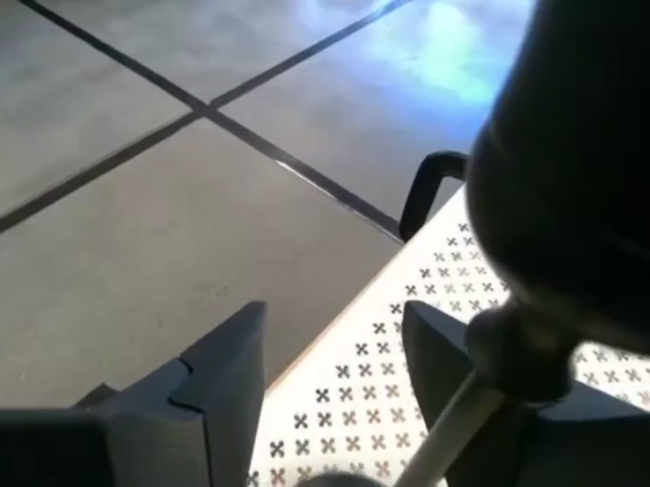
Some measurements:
The photo places the spot at pixel <209, 252> at a depth of 5 ft.
Checking the spot at pixel <217, 390> against the spot at pixel <427, 295>, the farther from the camera turns out to be the spot at pixel <427, 295>.
The camera sees the spot at pixel <186, 46> at a depth of 7 ft.
The photo places the spot at pixel <305, 122> at a depth of 6 ft.
The spot at pixel <14, 117> sits 6 ft from the camera.
